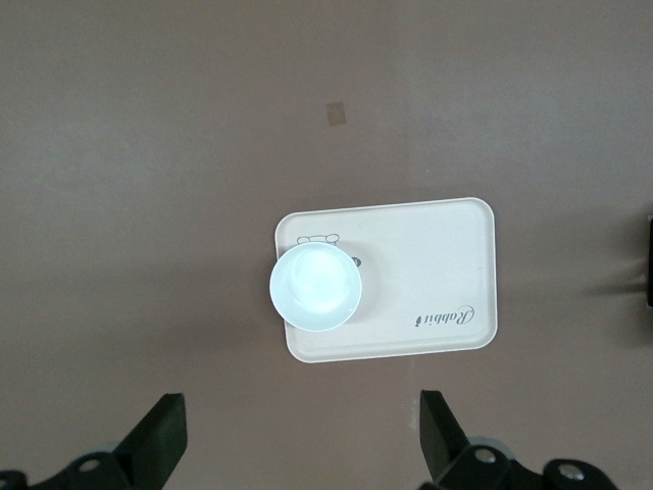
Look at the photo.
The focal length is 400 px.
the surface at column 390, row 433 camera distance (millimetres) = 600
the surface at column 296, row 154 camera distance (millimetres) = 543
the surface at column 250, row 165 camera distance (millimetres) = 546
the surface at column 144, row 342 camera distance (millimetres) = 584
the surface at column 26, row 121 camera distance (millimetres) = 540
